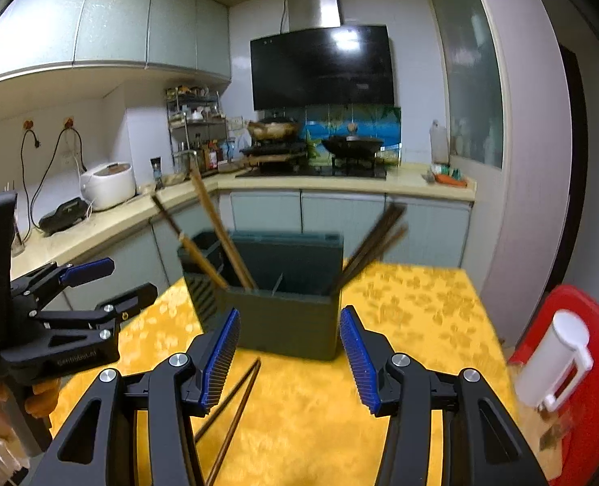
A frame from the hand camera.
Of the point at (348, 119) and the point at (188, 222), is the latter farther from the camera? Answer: No
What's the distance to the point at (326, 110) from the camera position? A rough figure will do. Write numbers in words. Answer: One thousand three hundred eighty-three millimetres
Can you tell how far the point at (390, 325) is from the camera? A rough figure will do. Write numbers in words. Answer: Three hundred seventy-five millimetres
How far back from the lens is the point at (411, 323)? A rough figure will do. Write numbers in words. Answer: Three hundred seventy-four millimetres
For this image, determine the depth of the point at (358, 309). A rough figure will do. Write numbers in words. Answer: Four hundred twenty millimetres
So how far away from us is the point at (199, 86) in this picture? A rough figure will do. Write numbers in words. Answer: One thousand three hundred two millimetres
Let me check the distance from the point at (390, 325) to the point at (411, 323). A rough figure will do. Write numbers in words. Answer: Forty millimetres
